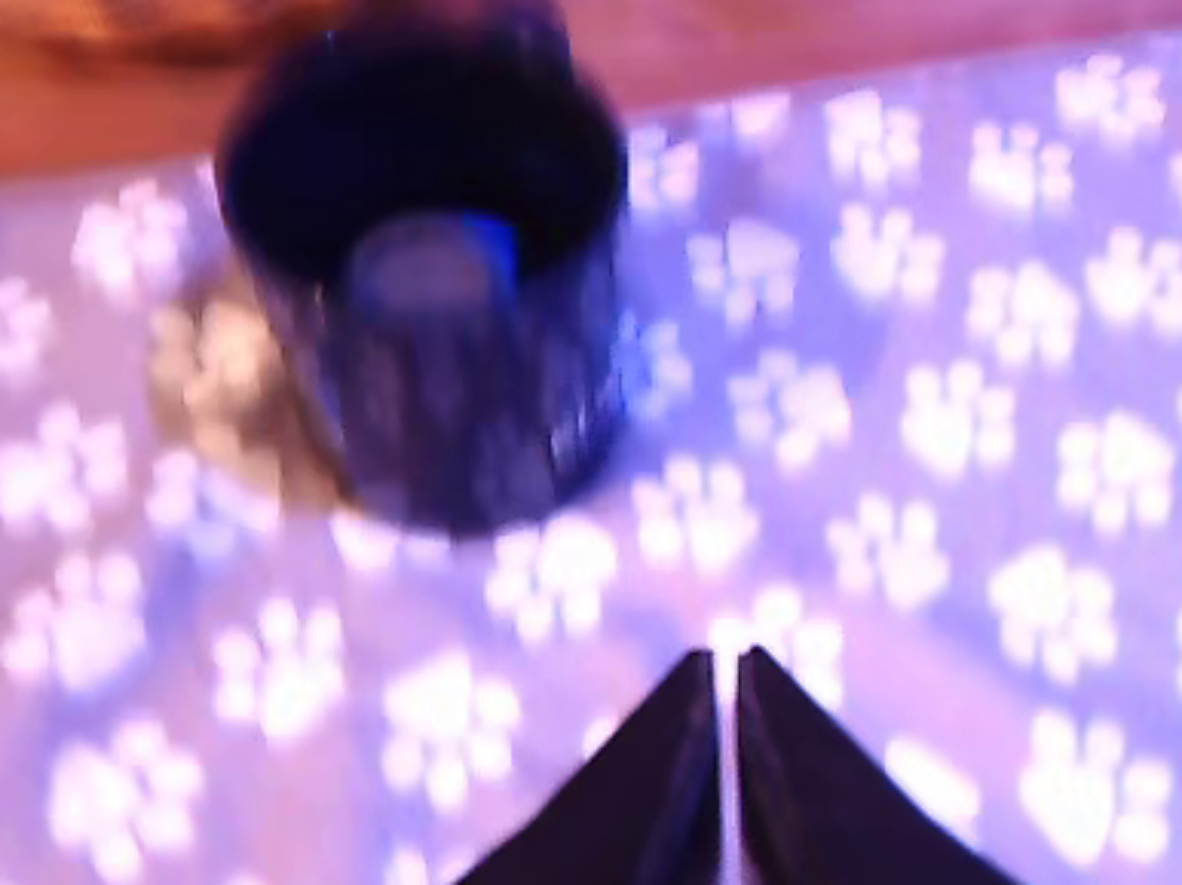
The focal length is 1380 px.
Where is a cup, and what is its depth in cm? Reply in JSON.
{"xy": [417, 173], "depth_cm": 33.2}
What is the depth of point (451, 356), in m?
0.268
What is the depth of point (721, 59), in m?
0.427
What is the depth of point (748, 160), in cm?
40.0
